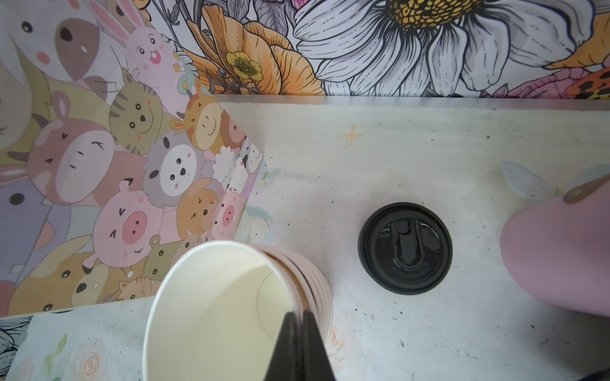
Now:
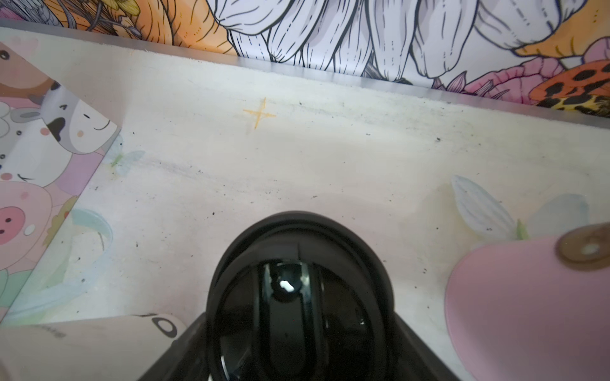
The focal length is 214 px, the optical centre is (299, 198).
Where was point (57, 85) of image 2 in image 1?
[246, 137]
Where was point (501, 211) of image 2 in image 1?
[542, 183]
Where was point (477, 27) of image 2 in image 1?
[512, 57]
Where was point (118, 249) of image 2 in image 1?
[278, 227]
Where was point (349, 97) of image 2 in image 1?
[415, 115]
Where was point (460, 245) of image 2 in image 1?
[510, 208]
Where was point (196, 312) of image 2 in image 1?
[332, 258]
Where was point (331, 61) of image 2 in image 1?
[397, 90]
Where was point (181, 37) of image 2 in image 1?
[286, 89]
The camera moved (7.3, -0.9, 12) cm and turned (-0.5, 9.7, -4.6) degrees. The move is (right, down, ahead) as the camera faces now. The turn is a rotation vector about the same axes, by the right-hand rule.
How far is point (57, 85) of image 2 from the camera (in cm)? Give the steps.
Same point in image 1: (246, 137)
Lens distortion: small, but non-square pixels can throw off triangulation
Depth ≈ 16.8 cm
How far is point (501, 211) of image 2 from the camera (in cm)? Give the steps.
Same point in image 1: (542, 183)
Lens distortion: small
Corrected for the turn = (542, 183) rotated by (0.5, -9.7, 4.6) degrees = (472, 199)
Parallax in x = 472 - 501 = -29 px
Pixels from centre = 472 - 299 = 173 px
Depth = (focal length * move right - pixels from centre * move ahead) / parallax = (214 * 7.3 - 173 * 12) / (-29) = (1562.2 - 2076) / (-29) = -513.8 / (-29) = 17.7 cm
